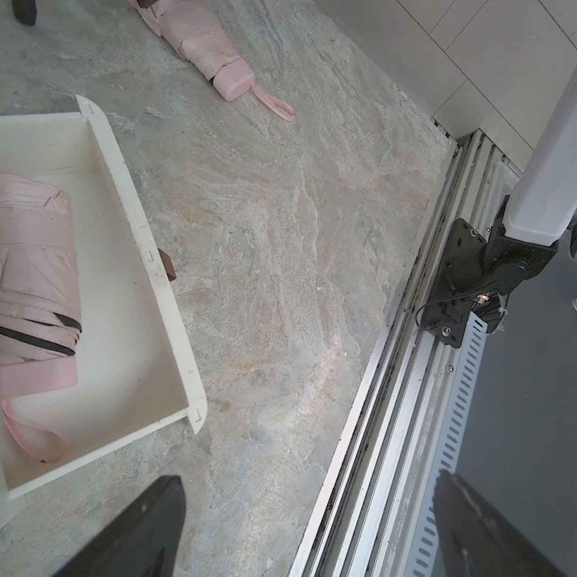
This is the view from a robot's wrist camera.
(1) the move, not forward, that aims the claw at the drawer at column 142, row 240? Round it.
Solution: left: 14 centimeters / up: 1 centimeter
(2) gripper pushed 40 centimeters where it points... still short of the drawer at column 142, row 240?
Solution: nope
